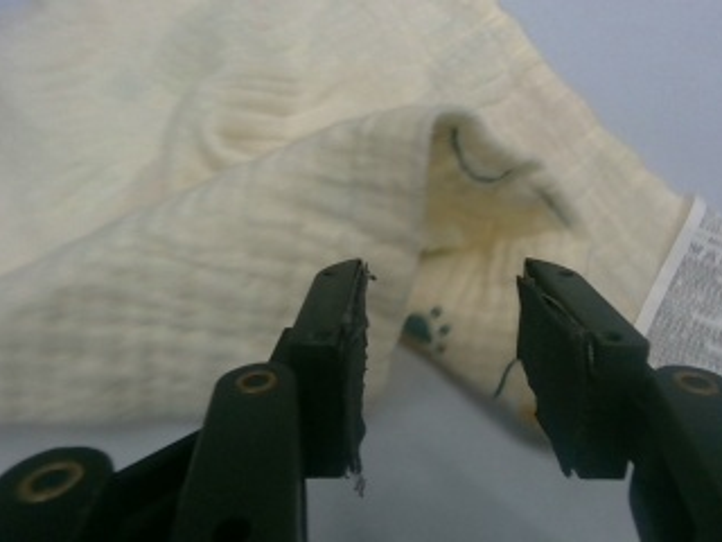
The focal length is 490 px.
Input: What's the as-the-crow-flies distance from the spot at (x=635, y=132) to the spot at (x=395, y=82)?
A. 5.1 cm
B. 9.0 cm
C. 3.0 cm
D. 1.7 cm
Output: B
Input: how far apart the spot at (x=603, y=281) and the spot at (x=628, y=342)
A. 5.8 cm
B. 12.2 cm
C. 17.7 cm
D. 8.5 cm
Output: D
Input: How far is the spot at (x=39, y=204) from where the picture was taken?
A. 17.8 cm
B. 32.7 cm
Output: A
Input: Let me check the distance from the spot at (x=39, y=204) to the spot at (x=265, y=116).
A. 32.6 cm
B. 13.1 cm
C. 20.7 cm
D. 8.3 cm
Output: D
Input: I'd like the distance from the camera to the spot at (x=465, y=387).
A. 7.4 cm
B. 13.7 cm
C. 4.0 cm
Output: B
